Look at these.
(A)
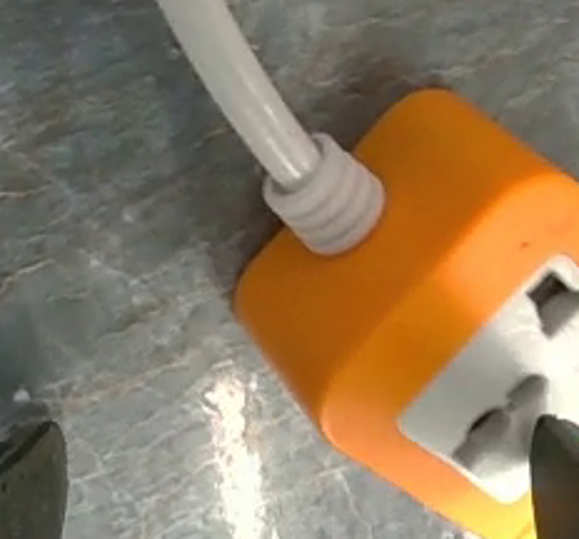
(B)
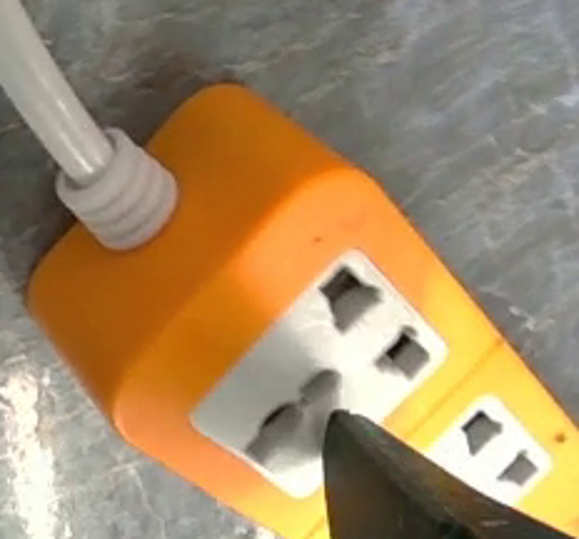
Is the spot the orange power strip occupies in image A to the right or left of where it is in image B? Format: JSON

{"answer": "right"}

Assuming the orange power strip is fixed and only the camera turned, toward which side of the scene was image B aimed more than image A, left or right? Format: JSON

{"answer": "right"}

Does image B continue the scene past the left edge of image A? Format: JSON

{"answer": "no"}

